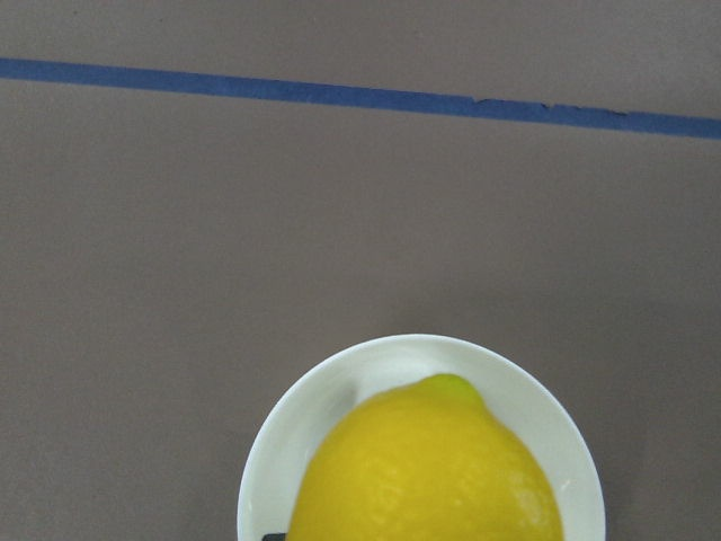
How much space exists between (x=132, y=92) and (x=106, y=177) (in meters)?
0.041

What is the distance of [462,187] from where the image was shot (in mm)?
233

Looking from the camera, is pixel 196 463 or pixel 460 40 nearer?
pixel 196 463

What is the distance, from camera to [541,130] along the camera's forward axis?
0.774ft

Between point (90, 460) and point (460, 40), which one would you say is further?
point (460, 40)

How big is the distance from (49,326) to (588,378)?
23.4 centimetres

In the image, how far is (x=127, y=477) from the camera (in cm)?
22.1

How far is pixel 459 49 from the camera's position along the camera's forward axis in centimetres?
24.1

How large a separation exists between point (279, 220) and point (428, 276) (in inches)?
2.76

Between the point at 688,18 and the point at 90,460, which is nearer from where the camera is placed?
the point at 90,460

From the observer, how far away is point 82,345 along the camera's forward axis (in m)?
0.227

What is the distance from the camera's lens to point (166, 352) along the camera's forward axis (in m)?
0.226

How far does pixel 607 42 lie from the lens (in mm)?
241

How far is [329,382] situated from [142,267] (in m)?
0.101

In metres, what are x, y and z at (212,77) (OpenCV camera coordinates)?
(-0.068, -0.090, 0.241)

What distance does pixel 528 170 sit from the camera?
23.4cm

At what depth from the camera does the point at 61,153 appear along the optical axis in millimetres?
237

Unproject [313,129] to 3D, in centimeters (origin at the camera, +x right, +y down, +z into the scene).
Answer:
(-2.1, -6.6, 23.8)

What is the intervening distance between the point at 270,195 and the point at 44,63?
0.124m

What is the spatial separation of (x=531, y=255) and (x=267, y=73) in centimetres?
14.5

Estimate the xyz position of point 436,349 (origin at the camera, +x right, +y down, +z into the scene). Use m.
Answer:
(0.029, 0.029, 0.199)
